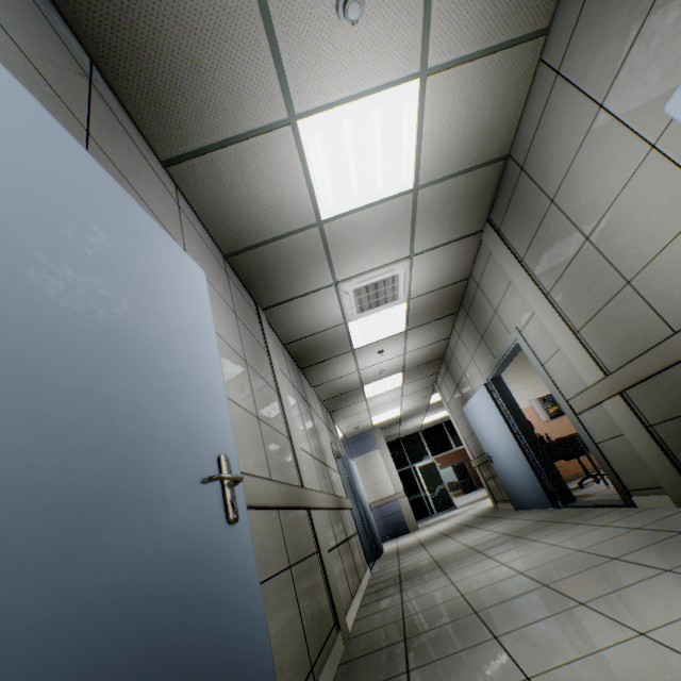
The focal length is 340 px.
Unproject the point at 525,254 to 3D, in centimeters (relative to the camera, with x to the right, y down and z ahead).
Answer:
(201, -93, 370)

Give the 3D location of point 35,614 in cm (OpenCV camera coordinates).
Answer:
(-46, 41, 51)

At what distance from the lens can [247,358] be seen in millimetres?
2846

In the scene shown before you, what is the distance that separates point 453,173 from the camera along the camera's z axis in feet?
11.0

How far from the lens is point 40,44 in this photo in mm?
1422

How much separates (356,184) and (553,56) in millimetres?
1700

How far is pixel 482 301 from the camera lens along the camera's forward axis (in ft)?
16.5

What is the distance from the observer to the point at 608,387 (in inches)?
123

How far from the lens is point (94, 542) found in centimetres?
64

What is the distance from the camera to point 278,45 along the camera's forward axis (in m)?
2.06

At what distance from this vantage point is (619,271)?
2648 millimetres

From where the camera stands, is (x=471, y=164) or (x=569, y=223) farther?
(x=471, y=164)

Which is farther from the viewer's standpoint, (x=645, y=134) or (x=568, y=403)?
(x=568, y=403)

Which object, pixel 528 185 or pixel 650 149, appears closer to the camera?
pixel 650 149

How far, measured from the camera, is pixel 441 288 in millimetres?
5168

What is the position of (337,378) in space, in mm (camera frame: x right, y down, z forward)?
(-54, 766, 6906)

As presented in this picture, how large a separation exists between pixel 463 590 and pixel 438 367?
590 cm

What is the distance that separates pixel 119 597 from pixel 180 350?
0.74 m

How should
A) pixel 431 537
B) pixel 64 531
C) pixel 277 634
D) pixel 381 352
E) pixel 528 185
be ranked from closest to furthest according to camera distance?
pixel 64 531 → pixel 277 634 → pixel 528 185 → pixel 381 352 → pixel 431 537

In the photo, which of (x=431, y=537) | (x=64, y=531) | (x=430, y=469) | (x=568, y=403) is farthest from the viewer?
(x=430, y=469)

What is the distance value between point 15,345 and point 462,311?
594cm

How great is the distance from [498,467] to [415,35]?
6445 millimetres

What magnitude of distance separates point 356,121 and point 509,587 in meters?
3.65
